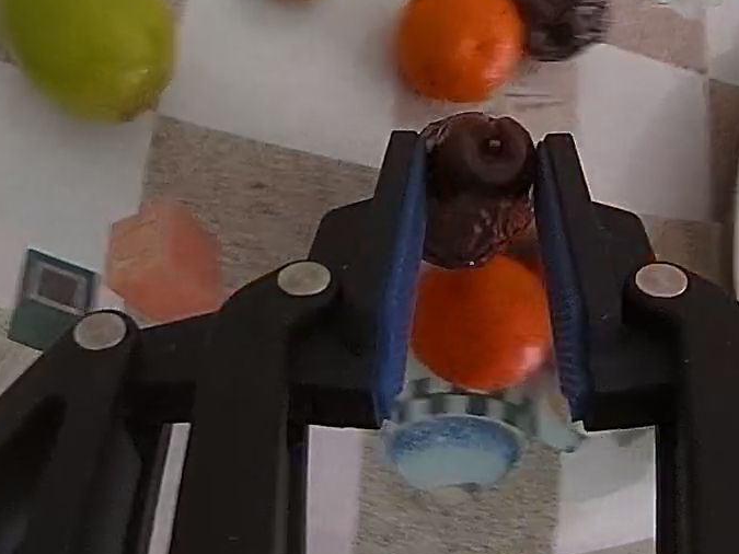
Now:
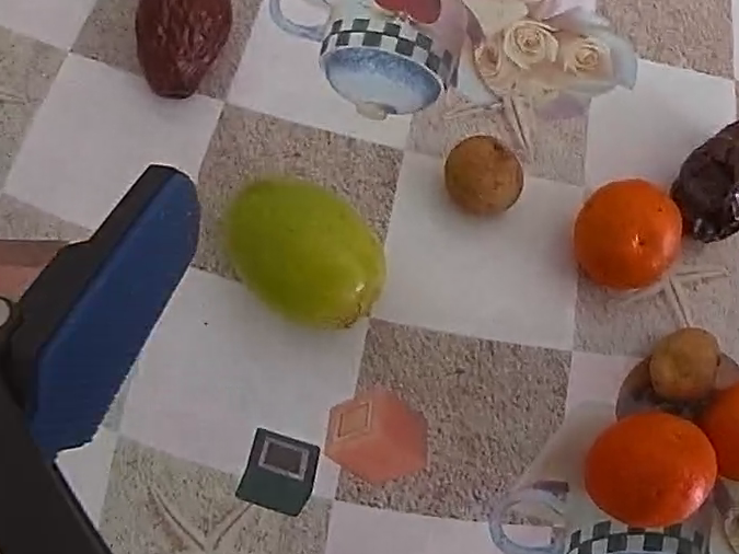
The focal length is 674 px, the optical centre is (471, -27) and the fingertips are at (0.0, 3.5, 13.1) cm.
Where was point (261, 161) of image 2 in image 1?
out of view
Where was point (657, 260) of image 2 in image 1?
[491, 70]
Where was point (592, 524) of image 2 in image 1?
[412, 381]
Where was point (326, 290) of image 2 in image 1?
[104, 70]
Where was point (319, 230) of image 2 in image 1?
out of view
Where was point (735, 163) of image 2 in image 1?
out of view
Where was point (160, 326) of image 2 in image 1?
out of view
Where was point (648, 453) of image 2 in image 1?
[476, 302]
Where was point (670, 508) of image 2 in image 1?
[499, 369]
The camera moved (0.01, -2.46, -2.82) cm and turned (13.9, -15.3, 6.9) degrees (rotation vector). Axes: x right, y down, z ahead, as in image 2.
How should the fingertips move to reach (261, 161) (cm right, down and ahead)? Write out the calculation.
Match in image 1: out of view, so can't triangulate
Estimated depth ≈ 21.7 cm
Right of the camera ≈ -7.2 cm
Down from the camera ≈ 6.5 cm
Offset = (right, down, depth) − fingertips = (-7.2, 6.5, 21.7) − (0.0, 3.5, 13.1) = (-7.2, 3.0, 8.6) cm
Between the fingers? no
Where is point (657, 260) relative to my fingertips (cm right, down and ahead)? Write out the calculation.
Match in image 1: (491, 70)
Lens distortion: too large to triangulate
Estimated depth ≈ 19.7 cm
Right of the camera ≈ 6.0 cm
Down from the camera ≈ 9.2 cm
Offset = (right, down, depth) − fingertips = (6.0, 9.2, 19.7) − (0.0, 3.5, 13.1) = (6.0, 5.7, 6.6) cm
Between the fingers? no
